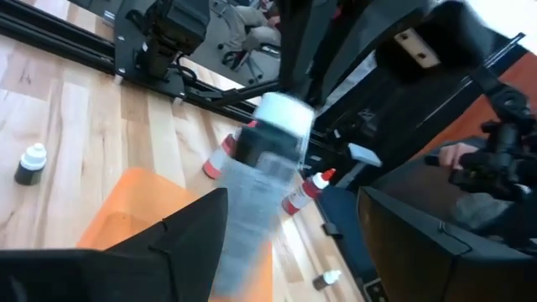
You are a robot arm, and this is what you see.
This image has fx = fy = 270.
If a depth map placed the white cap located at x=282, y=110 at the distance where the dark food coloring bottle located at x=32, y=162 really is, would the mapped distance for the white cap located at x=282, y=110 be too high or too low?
too high
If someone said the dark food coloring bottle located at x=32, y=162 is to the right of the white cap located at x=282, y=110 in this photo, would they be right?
no
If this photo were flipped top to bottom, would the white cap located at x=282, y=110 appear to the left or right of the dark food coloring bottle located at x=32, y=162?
right
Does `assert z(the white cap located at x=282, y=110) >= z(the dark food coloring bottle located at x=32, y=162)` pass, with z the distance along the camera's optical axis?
no
